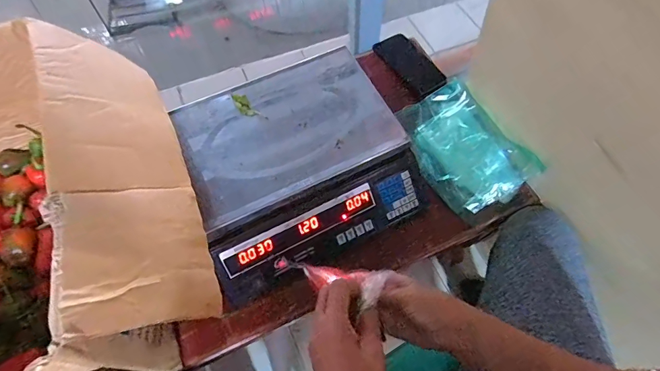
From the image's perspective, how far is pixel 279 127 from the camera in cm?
61.1

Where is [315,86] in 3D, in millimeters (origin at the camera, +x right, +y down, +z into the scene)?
(-23, -162, 631)

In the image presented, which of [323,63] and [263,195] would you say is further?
[323,63]

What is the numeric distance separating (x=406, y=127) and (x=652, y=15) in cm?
41.6

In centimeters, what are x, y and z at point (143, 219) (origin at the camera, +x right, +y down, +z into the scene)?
(-19.7, 3.5, 43.1)

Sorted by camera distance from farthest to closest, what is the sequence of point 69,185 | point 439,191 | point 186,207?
point 439,191
point 186,207
point 69,185

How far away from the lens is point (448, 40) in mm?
1414

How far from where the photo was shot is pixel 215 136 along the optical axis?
603 mm

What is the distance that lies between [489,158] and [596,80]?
0.714 ft

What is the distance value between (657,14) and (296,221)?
0.481 meters

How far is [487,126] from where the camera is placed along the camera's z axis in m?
0.683

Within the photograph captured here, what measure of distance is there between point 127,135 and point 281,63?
0.839m

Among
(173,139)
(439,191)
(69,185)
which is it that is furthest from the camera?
(439,191)

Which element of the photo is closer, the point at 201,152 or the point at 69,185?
the point at 69,185

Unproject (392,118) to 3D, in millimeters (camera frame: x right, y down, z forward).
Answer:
(98, -106, 602)

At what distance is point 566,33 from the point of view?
1.495 ft

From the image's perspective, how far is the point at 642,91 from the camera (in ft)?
1.306

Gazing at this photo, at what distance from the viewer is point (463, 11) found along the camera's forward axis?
1342mm

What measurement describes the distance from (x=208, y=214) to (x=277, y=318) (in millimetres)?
181

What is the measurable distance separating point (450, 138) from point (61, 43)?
0.604 m

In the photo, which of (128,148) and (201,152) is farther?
(201,152)

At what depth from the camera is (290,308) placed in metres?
0.589

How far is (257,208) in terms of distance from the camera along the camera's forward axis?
0.565 metres
